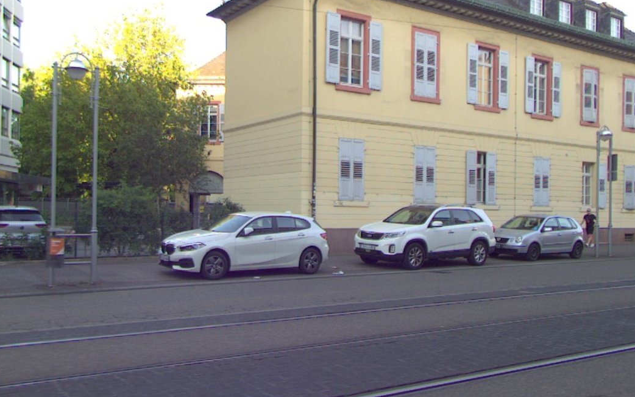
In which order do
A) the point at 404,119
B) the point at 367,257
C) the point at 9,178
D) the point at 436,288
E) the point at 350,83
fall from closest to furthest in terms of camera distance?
the point at 436,288
the point at 367,257
the point at 350,83
the point at 404,119
the point at 9,178

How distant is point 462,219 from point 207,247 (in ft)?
27.1

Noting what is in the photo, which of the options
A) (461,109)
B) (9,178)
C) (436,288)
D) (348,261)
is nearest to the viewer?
(436,288)

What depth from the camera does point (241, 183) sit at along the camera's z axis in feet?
73.7

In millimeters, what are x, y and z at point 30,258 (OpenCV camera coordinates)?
(-7326, 1478, 14525)

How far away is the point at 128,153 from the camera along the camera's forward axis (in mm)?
24762

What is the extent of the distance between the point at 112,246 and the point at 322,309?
9.85 meters

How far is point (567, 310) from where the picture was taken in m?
8.79

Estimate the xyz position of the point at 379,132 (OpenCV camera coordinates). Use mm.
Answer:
(2129, -2232, 21703)

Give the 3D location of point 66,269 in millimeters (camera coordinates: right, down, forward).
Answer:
(-5696, 1555, 13022)

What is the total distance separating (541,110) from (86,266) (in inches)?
832

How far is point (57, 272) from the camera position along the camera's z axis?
40.6 feet

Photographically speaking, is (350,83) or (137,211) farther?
(350,83)

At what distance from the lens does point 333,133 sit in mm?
20451

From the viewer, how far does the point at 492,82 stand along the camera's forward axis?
25.6 metres

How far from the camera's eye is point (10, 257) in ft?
47.1

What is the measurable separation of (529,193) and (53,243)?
2126 centimetres

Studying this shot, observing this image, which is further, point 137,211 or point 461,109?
point 461,109

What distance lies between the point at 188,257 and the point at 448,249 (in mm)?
8111

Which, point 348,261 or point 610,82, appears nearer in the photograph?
point 348,261

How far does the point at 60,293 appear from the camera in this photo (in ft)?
33.4

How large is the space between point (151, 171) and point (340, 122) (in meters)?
9.42

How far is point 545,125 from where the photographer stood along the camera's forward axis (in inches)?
1089
